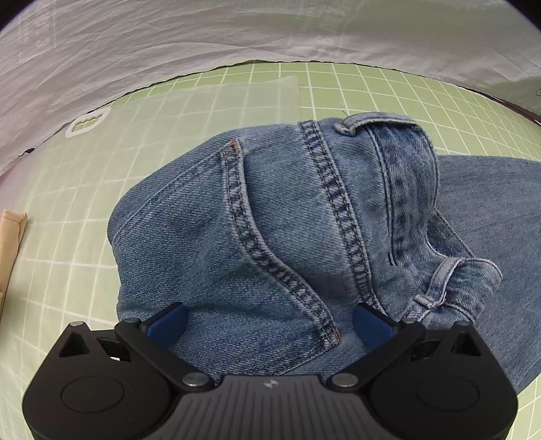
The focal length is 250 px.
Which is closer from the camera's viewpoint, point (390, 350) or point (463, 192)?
point (390, 350)

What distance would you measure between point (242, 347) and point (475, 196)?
23.8 cm

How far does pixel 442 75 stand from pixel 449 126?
160 mm

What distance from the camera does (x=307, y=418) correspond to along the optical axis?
0.155ft

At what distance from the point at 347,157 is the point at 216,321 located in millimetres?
109

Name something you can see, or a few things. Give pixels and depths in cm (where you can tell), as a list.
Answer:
- clear plastic bag (203,108)
- green grid mat (68,244): 19.6 cm
- beige cloth (12,237)

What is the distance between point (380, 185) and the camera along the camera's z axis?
11.6 centimetres

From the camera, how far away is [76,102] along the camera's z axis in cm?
28.4

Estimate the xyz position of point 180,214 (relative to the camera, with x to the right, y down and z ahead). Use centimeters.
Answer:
(-4.8, -1.8, 12.8)

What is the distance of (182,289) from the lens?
0.133 m

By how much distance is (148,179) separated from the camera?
5.43 inches

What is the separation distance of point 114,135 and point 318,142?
275mm

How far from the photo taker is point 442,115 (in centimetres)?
24.1

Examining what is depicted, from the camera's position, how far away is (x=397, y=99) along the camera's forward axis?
252mm

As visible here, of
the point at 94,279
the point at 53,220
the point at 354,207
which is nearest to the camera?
the point at 354,207

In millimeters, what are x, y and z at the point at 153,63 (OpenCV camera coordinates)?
(-183, -289, 286)

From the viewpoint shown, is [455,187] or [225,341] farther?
[455,187]

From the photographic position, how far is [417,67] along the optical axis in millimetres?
281
